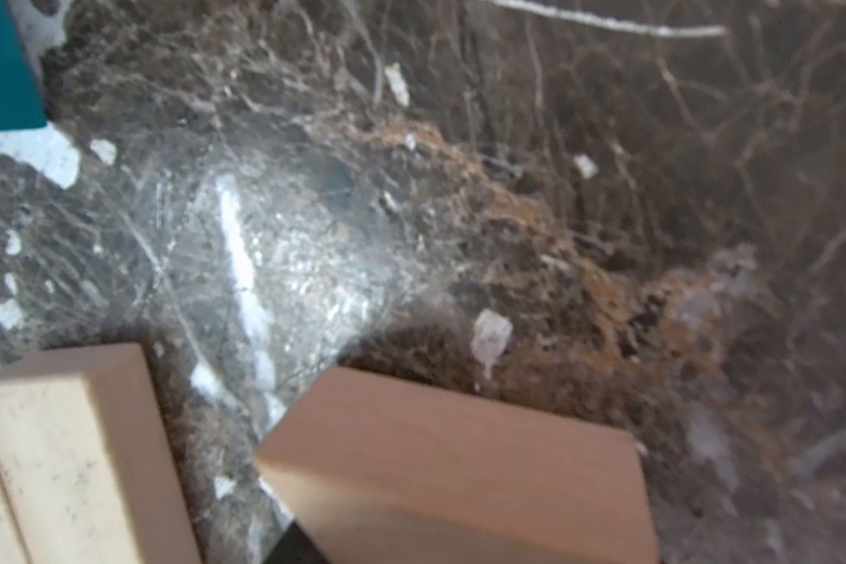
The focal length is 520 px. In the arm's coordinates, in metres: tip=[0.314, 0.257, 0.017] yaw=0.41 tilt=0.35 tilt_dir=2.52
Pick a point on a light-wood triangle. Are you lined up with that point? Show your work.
Light-wood triangle: at (465, 493)
Going straight down, the gripper lands at: (459, 510)
Gap right in the image ≈ 0.004 m
Gap up in the image ≈ 0.018 m
Image right, in the arm's axes = (cos(yaw), sin(yaw)) = (cos(0.41), sin(0.41)) = (0.917, 0.399)
Image up, in the arm's axes = (-sin(yaw), cos(yaw)) = (-0.399, 0.917)
Move = gap right × image right + gap up × image up = 0.004 × (0.917, 0.399) + 0.018 × (-0.399, 0.917) = (-0.004, 0.018) m
Target = tip + move = (0.314, 0.257) + (-0.004, 0.018) = (0.310, 0.275) m
Length of the move = √((-0.004)² + 0.018²) = 0.018 m
Lined up (within 0.02 m)? 0.018 < 0.02, so yes
